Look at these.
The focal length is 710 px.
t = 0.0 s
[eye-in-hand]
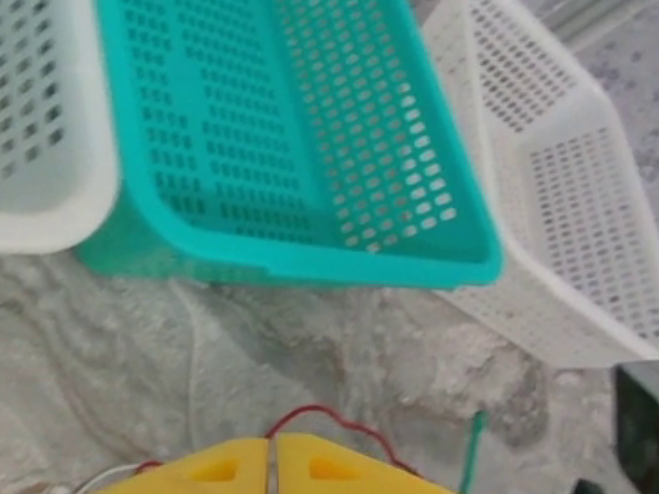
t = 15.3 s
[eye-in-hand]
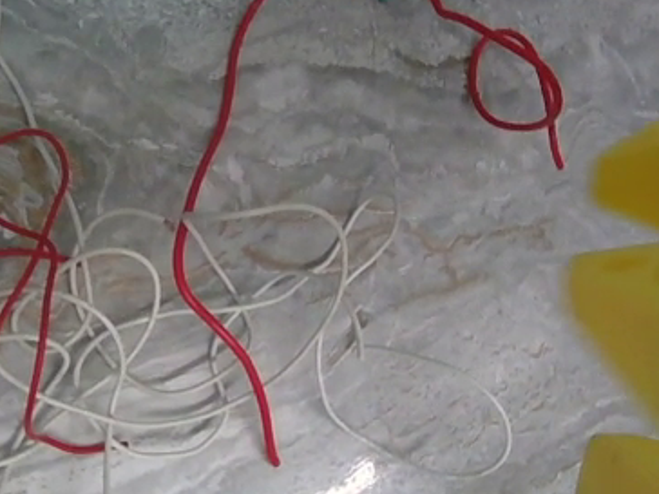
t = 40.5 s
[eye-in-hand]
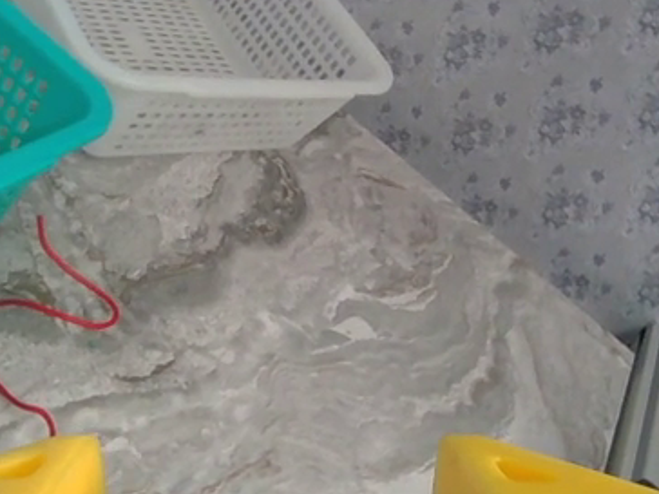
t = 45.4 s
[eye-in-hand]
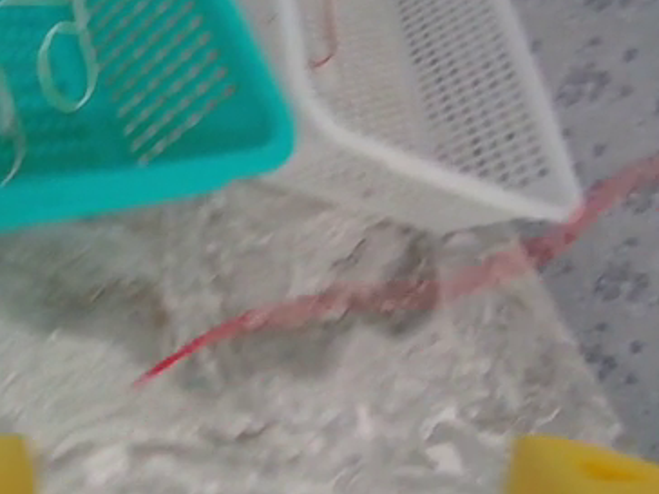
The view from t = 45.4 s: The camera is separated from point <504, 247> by 0.639 m.
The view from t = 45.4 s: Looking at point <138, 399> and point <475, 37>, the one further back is point <475, 37>.
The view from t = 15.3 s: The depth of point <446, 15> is 0.296 m.
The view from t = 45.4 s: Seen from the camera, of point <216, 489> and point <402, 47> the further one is point <402, 47>.
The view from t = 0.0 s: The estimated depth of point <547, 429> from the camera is 0.601 m.
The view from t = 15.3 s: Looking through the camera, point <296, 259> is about 0.249 m away.
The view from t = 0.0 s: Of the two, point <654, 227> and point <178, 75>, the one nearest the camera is point <178, 75>.
